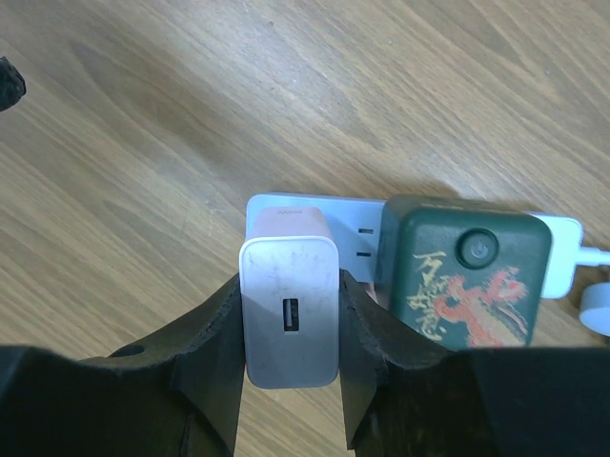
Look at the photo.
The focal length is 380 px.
From the camera's viewpoint, is the white USB charger plug at (290, 319) closer in than the white power strip at (357, 233)? Return a boolean.
Answer: true
Give me the range from the camera to the dark green cube adapter at (467, 271).
Answer: 0.139 m
I need the actual distance from the white USB charger plug at (290, 319) to the dark green cube adapter at (467, 271), not the on-screen one.
Answer: 0.068 m
Please tell me the depth of point (413, 239) as seen from the camera.
Answer: 0.140 m
camera distance: point (208, 382) less than point (426, 427)? Return a boolean.
Answer: false
